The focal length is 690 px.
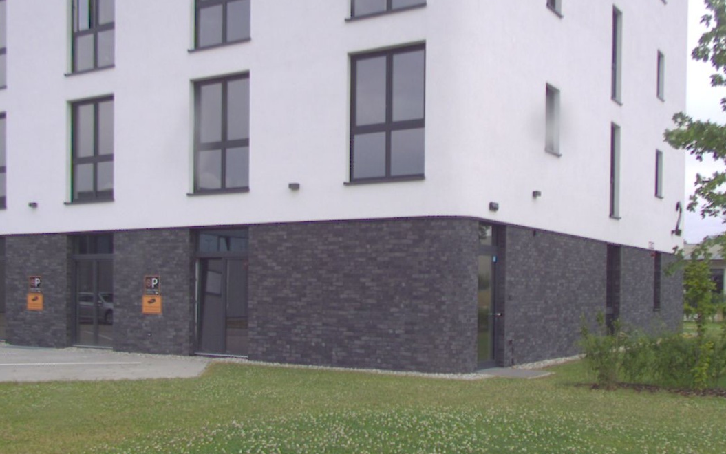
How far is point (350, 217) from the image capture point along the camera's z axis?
537 inches

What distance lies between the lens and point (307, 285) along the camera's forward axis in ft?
46.1

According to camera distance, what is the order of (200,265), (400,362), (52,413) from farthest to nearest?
(200,265)
(400,362)
(52,413)

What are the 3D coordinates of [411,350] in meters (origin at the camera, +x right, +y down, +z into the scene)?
(0.92, 2.26, 12.82)

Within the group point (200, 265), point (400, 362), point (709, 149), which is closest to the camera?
point (709, 149)

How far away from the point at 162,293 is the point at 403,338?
6205 mm

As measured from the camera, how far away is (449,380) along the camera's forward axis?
11667 millimetres

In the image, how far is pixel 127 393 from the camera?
1014 centimetres

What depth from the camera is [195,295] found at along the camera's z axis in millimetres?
15684

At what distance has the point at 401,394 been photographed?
387 inches

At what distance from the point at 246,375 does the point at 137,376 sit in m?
2.00

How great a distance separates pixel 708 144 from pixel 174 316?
11357mm

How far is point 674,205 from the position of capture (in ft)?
79.4

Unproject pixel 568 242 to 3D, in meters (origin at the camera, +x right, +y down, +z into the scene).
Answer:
(4.96, 0.36, 16.54)

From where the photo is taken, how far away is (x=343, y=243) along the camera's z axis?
45.0ft

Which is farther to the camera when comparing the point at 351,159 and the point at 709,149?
the point at 351,159

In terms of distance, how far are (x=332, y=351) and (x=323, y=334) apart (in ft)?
1.19

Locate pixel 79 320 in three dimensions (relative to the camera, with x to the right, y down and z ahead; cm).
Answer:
(-736, 236, 1776)

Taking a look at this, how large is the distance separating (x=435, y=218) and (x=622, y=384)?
4.40 metres

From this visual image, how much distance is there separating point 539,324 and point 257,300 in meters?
6.22

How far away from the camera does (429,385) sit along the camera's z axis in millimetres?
10903

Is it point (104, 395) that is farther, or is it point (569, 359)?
point (569, 359)

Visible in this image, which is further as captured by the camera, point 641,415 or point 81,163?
point 81,163
